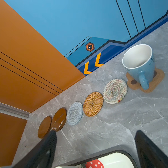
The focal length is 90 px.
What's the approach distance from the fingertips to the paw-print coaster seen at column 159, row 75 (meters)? approximately 0.218 m
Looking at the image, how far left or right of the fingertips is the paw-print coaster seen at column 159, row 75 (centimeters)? 20.6 cm to the right
